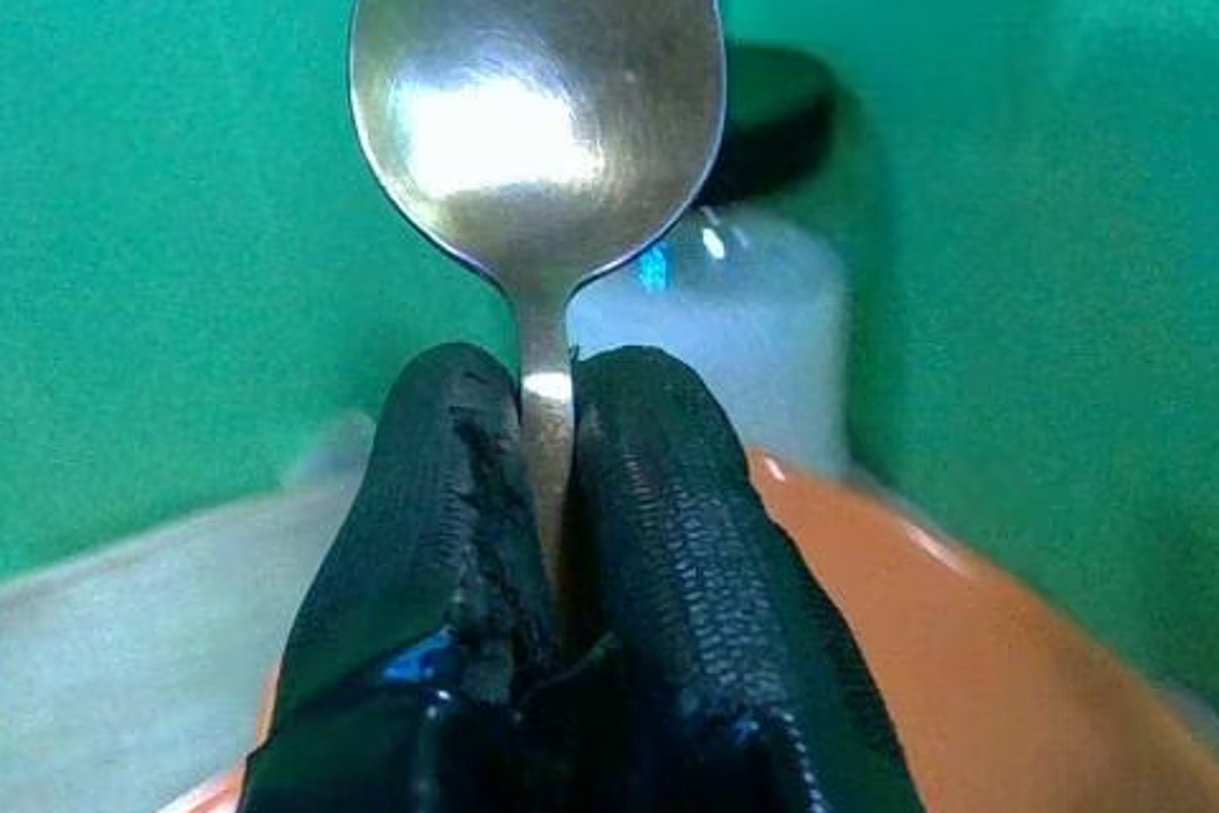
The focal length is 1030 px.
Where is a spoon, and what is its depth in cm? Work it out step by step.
Location: (537, 69)
Edge pixels: (438, 245), (722, 121)
Size in the image = sqrt((722 - 438)^2 + (245 - 121)^2) = 310 px
Actual size: about 3.5 cm
Distance = focal length * actual size / size in the image = 1030 * 3.5 / 310 = 11.6 cm
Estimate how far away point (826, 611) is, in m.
0.065
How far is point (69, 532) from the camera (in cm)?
39.8
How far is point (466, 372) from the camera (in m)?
0.093
